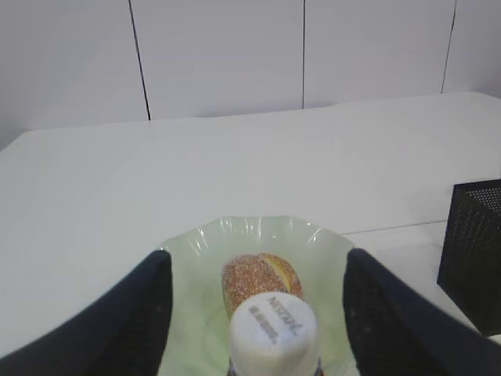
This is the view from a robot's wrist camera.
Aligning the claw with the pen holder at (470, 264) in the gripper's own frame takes 18.5cm right and 11.8cm down.
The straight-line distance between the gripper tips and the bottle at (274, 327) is 2.6cm.
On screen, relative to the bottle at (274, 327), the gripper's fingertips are higher.
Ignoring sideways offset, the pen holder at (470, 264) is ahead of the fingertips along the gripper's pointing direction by 18.3cm.
